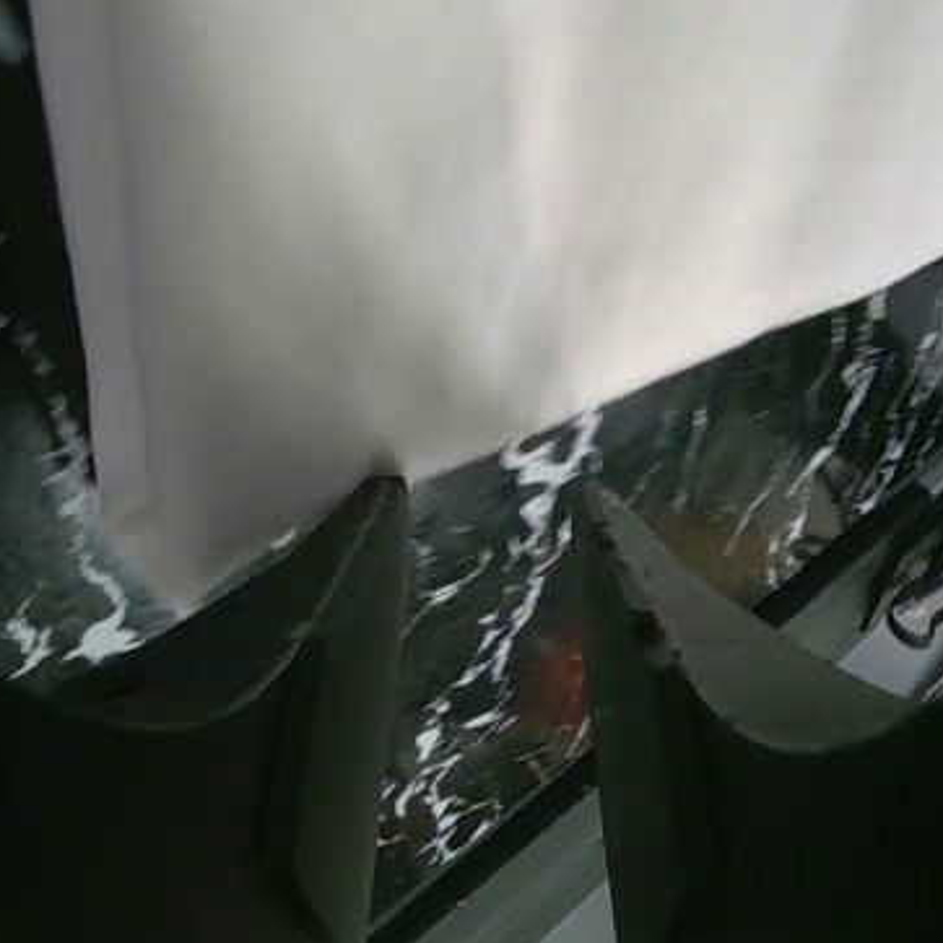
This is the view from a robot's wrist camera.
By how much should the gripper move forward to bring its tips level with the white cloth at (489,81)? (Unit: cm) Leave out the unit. 3.8
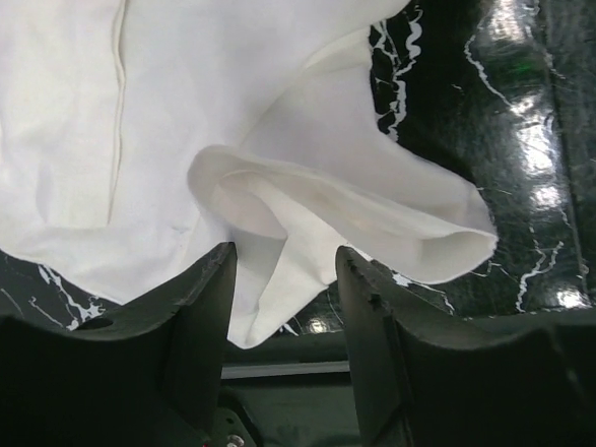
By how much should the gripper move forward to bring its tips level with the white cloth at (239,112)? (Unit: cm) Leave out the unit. 7.7
